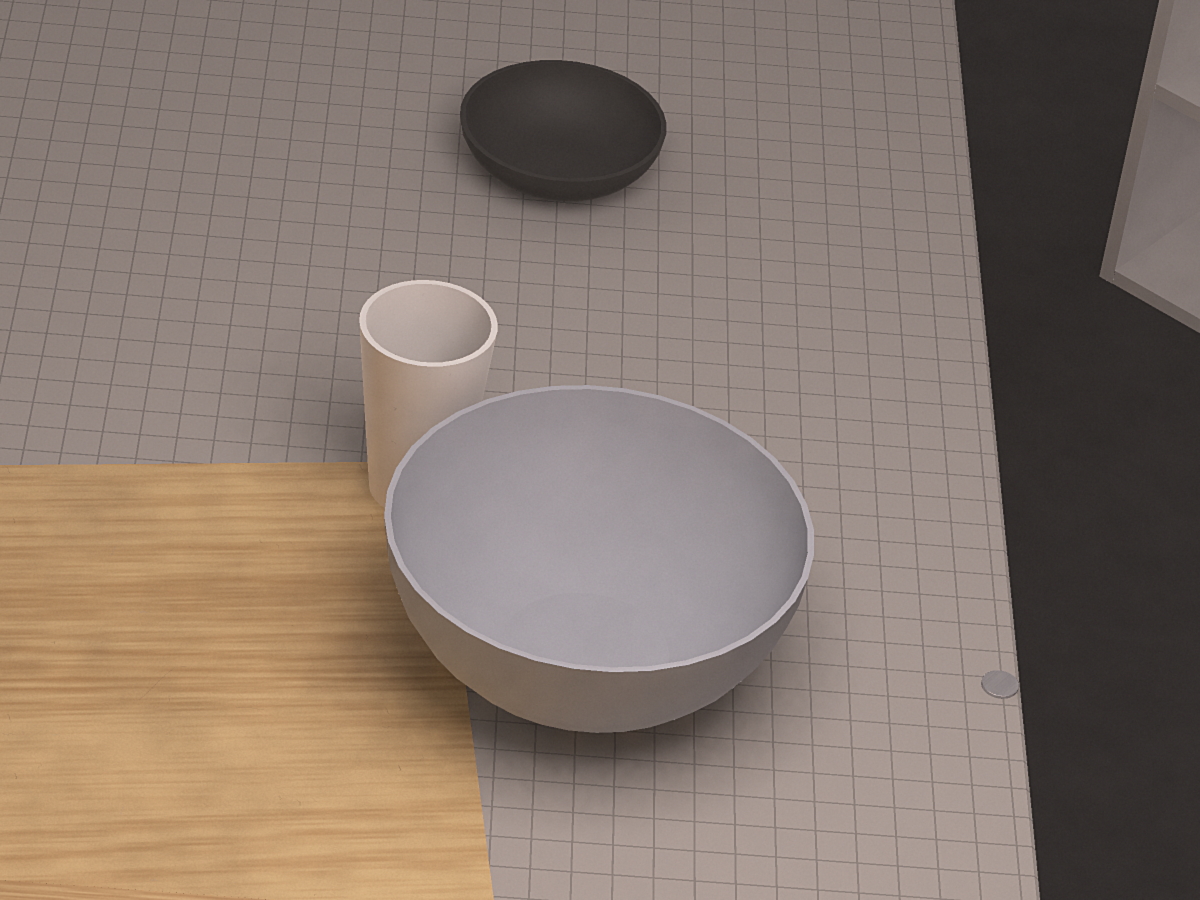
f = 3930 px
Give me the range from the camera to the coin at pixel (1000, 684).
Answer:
Somewhere near 1.88m.
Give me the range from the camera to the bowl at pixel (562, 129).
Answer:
Somewhere near 2.19m.
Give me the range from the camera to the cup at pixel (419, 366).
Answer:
Somewhere near 1.86m.
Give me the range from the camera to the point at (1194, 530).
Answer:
Somewhere near 3.14m.
